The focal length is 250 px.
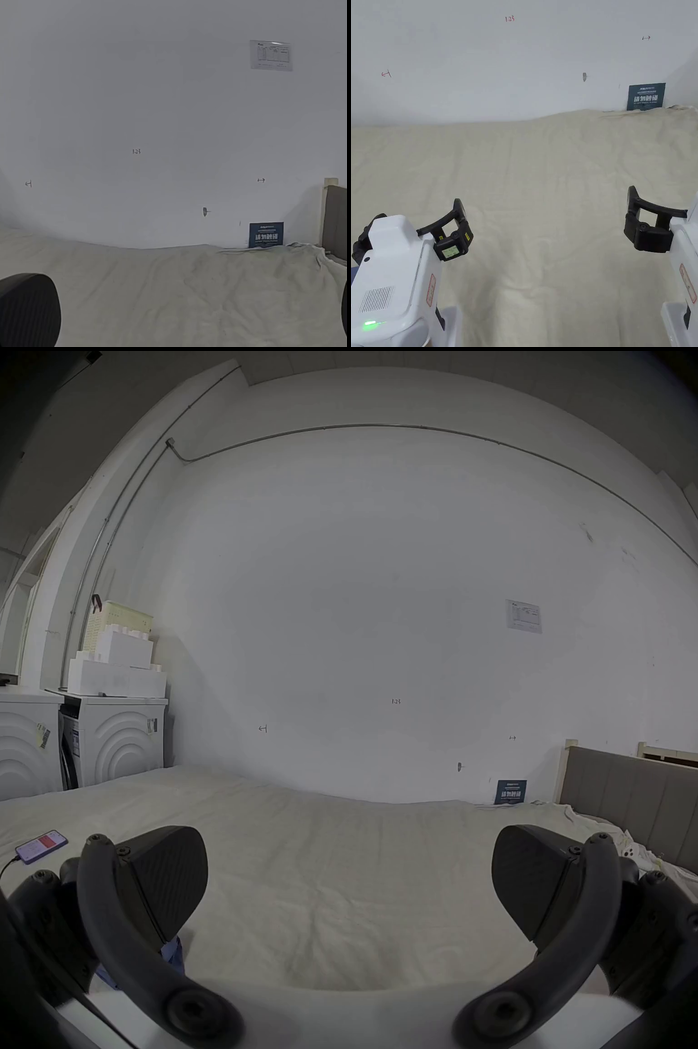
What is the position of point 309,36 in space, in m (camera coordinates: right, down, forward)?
(0.724, -0.737, 1.095)

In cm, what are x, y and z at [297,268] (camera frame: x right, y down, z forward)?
(45.6, 37.0, 84.6)

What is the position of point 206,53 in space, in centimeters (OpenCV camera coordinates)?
(15.5, -59.3, 116.0)

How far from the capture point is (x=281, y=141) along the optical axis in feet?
3.803

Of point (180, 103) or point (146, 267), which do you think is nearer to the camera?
point (146, 267)

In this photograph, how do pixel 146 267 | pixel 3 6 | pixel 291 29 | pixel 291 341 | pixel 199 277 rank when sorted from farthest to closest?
pixel 3 6, pixel 291 29, pixel 146 267, pixel 199 277, pixel 291 341

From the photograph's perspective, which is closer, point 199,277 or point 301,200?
point 199,277

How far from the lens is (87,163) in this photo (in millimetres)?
1257

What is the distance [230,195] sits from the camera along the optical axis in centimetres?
120.3

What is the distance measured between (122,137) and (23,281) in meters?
1.191

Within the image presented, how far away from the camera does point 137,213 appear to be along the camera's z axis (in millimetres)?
1248

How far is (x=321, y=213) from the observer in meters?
1.104

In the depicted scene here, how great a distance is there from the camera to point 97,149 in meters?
1.246

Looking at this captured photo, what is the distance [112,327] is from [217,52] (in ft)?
3.995

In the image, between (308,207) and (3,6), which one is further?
(3,6)

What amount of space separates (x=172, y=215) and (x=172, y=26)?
959 millimetres

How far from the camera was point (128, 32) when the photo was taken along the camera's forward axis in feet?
3.879

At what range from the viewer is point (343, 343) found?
417 millimetres

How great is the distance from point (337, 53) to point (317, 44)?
0.422ft

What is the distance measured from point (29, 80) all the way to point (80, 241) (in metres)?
0.930

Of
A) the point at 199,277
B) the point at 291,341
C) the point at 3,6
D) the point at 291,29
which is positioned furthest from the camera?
the point at 3,6

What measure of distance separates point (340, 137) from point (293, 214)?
479 millimetres

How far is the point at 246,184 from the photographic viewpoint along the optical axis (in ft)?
3.911
